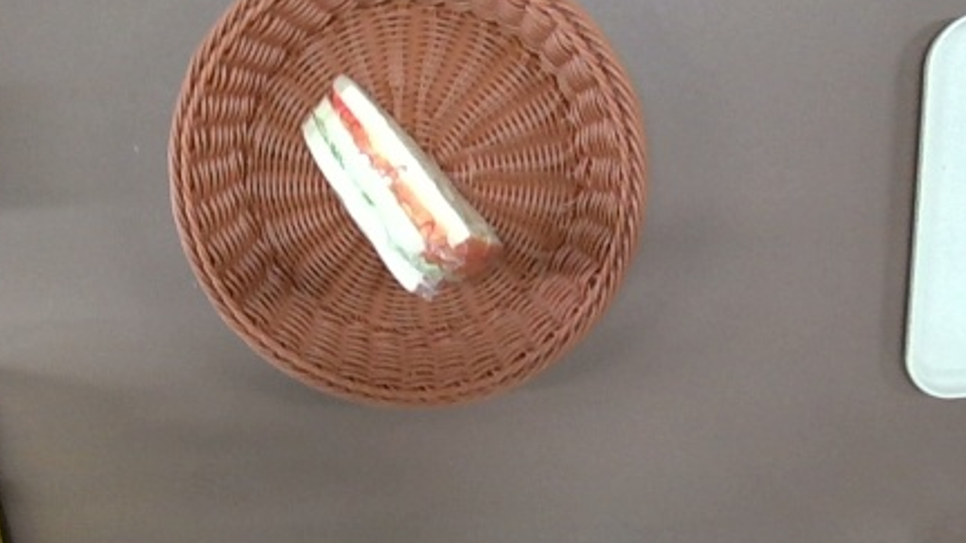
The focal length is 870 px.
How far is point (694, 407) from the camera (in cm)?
62.5
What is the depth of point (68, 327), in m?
0.607
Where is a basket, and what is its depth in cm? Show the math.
Position in the image: (247, 224)
Opposite edges: (168, 169), (645, 169)
Size in the image = 645 − 168 = 477 px
Physical size ≈ 29.2 cm
Distance from the camera = focal length × physical size / size in the image = 870 × 29.2 / 477 = 53.3 cm
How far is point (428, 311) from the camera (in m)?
0.595
